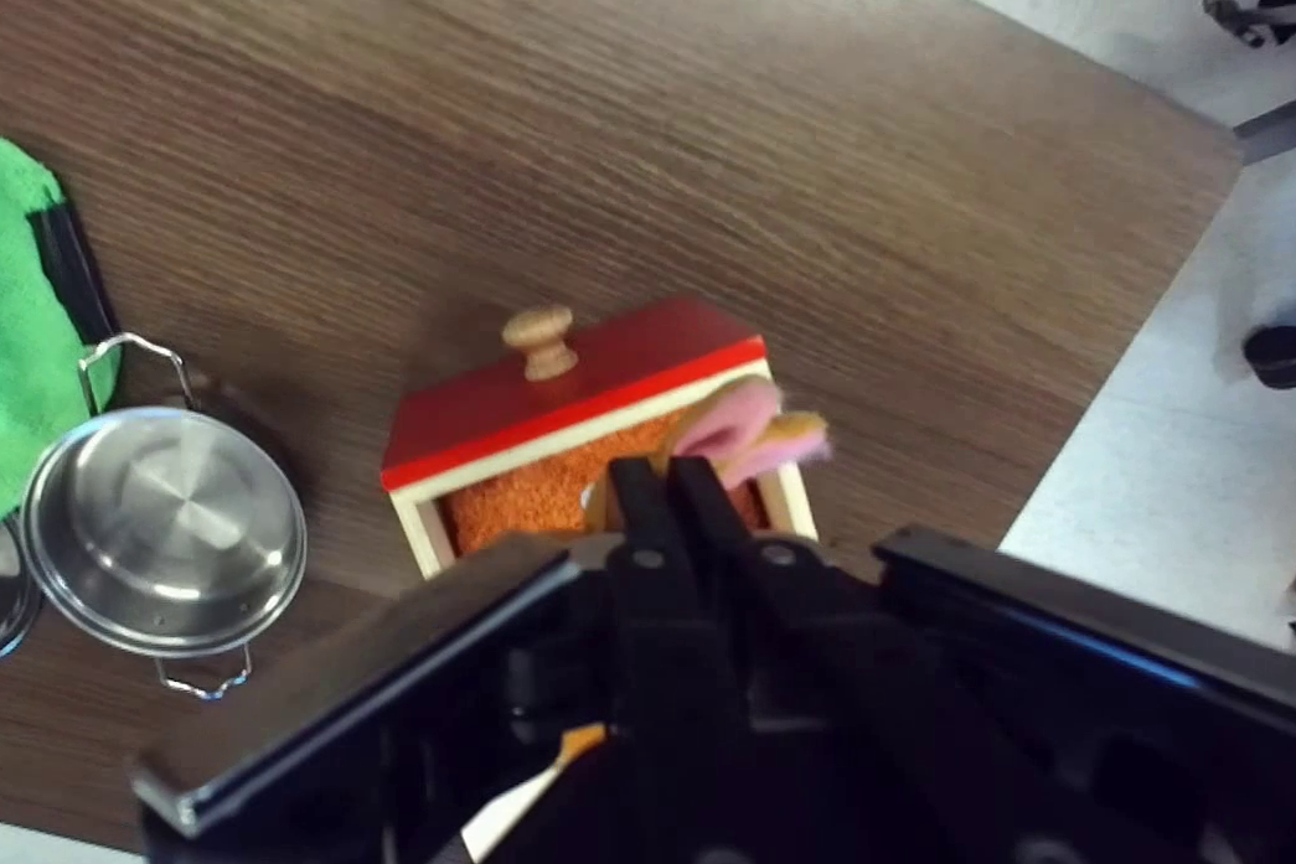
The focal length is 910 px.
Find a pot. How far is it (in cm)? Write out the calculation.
Position in the image: (165, 533)
Edge pixels: (88, 631), (228, 424)
Size in pixels = √((228 - 88)² + (631 - 424)²) = 250 px
Physical size ≈ 9.4 cm
Distance = focal length × physical size / size in pixels = 910 × 9.4 / 250 = 34.2 cm
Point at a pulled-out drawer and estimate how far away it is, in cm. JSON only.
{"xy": [581, 393], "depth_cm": 25.6}
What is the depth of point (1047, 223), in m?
0.337
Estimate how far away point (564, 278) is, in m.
0.335
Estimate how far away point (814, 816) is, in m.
0.078
